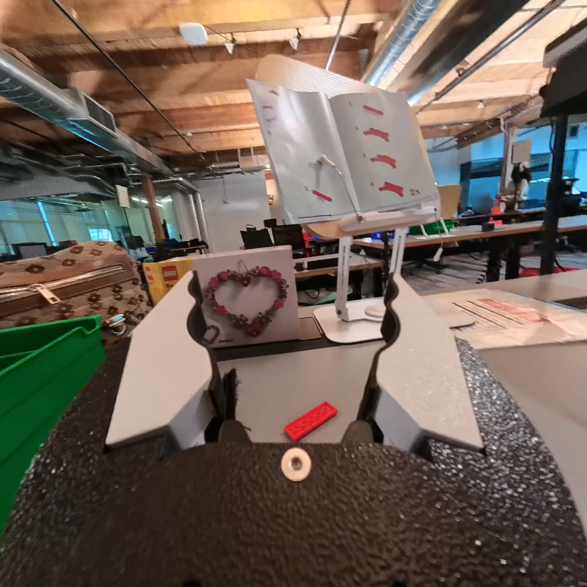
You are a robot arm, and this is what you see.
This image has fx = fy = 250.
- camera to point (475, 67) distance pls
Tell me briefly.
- I'd say 3.71 meters.
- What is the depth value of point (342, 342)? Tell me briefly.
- Roughly 0.35 meters.
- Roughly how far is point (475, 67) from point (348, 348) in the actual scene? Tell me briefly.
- roughly 5.54 meters
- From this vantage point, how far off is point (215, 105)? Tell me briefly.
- Estimated at 4.80 meters.
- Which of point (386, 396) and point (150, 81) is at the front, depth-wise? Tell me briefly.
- Point (386, 396) is nearer the lens.
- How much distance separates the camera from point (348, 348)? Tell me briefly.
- About 0.34 meters from the camera.
